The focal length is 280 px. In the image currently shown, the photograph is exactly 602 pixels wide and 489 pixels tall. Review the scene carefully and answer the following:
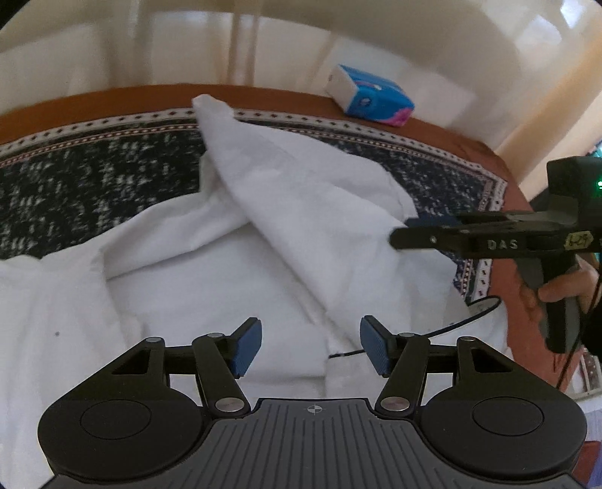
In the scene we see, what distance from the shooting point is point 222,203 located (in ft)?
0.749

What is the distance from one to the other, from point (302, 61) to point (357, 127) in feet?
0.458

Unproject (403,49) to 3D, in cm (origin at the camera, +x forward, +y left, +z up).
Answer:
(37.2, -15.9, 35.6)

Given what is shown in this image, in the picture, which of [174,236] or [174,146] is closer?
[174,236]

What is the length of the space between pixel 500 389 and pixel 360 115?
447 mm

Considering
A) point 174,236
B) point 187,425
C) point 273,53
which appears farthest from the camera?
point 273,53

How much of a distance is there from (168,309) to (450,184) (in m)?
0.456

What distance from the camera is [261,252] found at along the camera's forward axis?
0.233 meters

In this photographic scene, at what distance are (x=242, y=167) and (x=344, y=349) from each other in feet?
0.558

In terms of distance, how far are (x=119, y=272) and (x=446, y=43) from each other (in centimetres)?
58.7

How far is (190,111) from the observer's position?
303 millimetres

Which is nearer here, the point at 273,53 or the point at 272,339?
the point at 272,339

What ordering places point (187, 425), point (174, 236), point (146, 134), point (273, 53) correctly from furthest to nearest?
1. point (273, 53)
2. point (146, 134)
3. point (174, 236)
4. point (187, 425)

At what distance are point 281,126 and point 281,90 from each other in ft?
0.356

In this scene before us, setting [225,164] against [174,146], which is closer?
[225,164]

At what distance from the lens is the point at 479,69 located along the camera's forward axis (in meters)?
0.415

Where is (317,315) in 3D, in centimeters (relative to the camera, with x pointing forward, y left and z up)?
(22.7, -0.5, -5.0)

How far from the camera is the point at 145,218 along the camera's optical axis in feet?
0.619

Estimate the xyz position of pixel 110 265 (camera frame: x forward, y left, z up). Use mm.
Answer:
(169, 149, -8)

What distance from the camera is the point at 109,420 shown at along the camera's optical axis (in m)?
0.045

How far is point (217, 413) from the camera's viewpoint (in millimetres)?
57

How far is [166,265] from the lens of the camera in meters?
0.196

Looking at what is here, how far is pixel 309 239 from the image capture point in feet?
0.732
